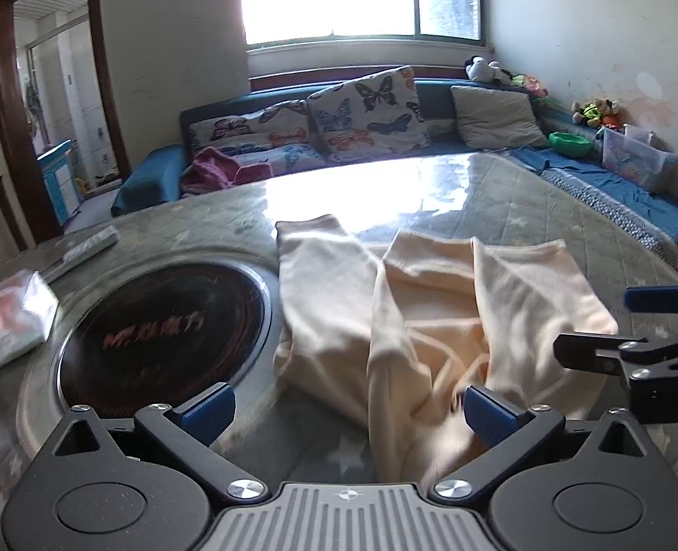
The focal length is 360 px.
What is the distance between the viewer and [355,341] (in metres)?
0.23

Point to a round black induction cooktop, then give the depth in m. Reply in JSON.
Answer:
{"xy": [165, 327], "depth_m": 0.312}

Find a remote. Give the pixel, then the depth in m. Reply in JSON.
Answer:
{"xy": [84, 250], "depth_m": 0.439}

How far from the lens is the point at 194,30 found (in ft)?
4.88

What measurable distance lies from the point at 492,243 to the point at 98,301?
469 millimetres

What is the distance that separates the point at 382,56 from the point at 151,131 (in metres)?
1.77

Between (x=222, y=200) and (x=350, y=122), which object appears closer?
(x=222, y=200)

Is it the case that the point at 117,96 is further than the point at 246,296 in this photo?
Yes

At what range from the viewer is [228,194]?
0.57m

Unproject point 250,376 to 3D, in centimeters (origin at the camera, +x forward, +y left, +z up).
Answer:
(25.8, 6.8, -7.5)

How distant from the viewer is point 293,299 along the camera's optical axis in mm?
300

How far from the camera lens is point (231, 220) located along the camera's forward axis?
48.4 cm

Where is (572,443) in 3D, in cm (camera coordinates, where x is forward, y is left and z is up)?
(7.4, -6.4, -4.5)

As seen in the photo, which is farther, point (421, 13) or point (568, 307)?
point (421, 13)

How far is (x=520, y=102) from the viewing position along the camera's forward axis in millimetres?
1926

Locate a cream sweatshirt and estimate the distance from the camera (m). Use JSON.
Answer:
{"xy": [424, 327], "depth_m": 0.261}

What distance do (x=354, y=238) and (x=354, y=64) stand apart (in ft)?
8.31

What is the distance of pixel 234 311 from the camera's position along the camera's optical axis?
325 millimetres

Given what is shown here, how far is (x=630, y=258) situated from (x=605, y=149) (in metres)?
1.80

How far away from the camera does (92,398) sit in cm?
24.2
